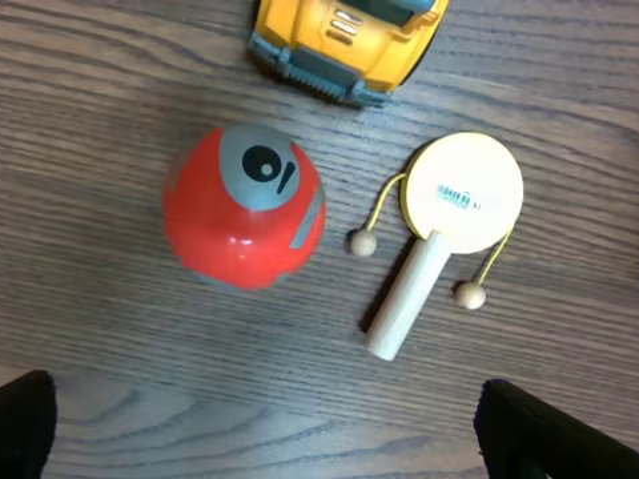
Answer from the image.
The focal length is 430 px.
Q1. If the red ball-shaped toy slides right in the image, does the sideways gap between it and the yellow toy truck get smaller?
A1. Yes

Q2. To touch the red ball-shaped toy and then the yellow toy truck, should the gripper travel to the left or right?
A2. Right

